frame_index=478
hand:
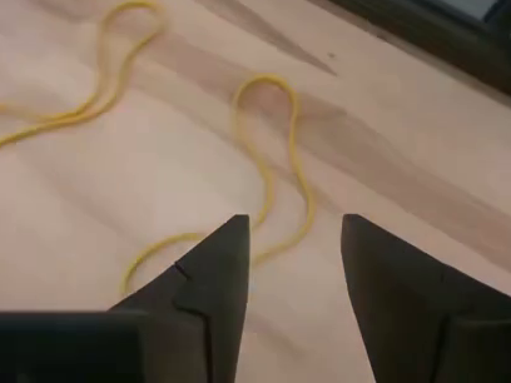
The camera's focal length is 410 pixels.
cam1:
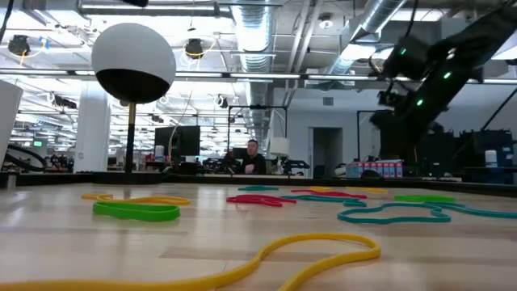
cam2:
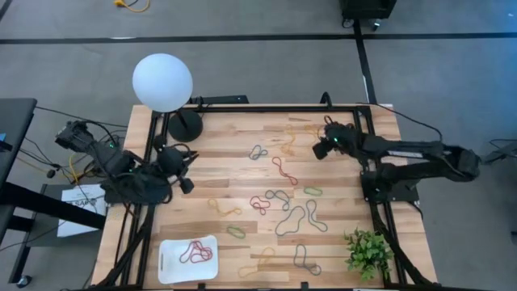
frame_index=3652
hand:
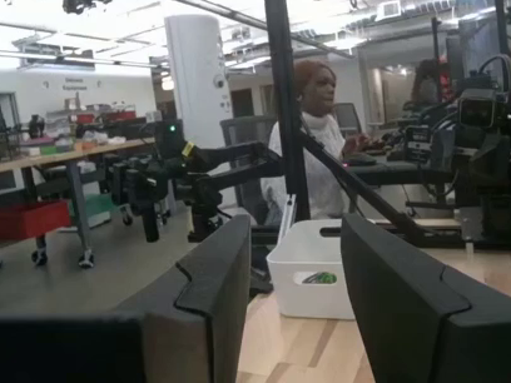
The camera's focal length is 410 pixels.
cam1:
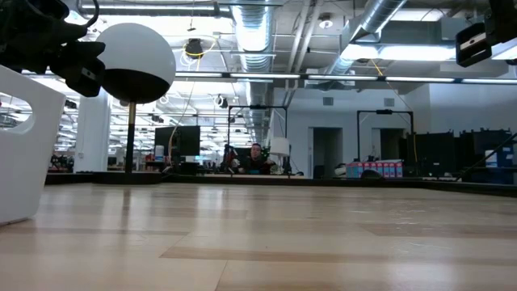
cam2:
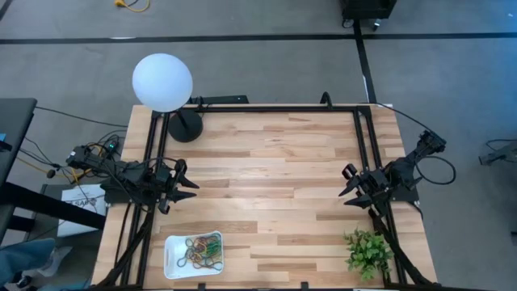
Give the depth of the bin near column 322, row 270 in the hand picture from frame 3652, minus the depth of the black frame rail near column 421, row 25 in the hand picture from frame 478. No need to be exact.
30 cm
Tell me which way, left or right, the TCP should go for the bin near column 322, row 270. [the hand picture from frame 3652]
Right
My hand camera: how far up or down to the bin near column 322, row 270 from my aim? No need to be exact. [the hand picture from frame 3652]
26 cm down
